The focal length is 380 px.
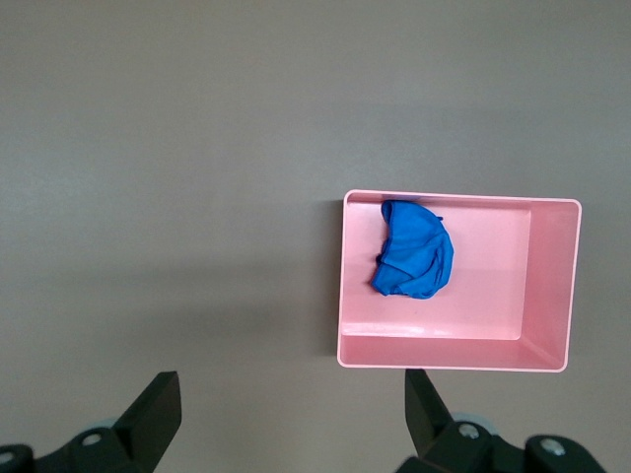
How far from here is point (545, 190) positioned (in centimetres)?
60.8

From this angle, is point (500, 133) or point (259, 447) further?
point (259, 447)

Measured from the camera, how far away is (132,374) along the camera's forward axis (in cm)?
62.3

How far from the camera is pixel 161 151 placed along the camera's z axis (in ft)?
1.946

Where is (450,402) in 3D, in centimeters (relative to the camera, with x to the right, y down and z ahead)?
(22.2, 27.6, 63.6)

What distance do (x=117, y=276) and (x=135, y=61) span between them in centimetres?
33.7

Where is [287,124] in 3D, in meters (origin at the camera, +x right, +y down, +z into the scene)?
(-0.047, -0.176, 0.593)

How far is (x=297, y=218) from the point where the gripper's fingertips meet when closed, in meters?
0.452

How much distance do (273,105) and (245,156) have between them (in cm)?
8.9

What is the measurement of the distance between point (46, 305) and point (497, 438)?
705mm

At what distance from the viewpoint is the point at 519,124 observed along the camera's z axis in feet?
1.964

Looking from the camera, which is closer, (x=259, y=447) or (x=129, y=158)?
(x=129, y=158)

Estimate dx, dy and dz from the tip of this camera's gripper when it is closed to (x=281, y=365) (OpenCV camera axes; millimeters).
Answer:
(-49, 149, 462)

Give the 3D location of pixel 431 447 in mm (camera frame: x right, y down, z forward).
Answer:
(30, 56, 101)

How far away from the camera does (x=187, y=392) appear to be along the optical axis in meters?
0.627

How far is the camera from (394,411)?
2.088ft

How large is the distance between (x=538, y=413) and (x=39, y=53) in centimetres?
98.9

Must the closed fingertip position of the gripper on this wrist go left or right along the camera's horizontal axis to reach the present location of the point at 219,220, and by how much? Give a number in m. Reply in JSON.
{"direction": "left", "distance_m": 0.145}

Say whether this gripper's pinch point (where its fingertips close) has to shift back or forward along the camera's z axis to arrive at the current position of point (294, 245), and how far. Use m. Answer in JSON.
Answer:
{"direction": "forward", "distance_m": 0.446}

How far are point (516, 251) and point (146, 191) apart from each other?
60.0 cm

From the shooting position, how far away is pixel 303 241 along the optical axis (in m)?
0.609

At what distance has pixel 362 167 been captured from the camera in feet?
1.971

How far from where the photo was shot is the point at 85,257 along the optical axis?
606 mm

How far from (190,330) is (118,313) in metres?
0.119
